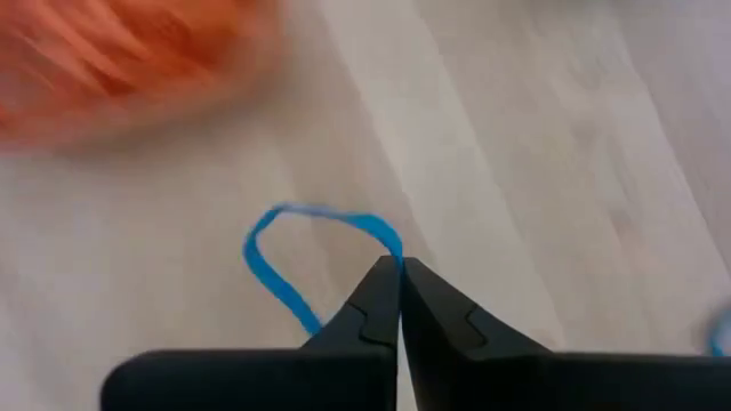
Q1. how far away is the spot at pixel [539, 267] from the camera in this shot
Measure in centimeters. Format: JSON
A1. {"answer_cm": 18.7}

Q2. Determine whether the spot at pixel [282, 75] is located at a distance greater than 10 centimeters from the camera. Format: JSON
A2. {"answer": true}

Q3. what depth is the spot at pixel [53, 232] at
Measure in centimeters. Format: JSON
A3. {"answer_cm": 17.3}

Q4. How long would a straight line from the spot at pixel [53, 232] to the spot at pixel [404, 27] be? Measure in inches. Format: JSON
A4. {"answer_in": 7.8}

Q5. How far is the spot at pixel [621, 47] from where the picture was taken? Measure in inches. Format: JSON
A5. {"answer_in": 7.7}

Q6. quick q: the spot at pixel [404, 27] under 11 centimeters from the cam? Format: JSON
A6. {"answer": false}

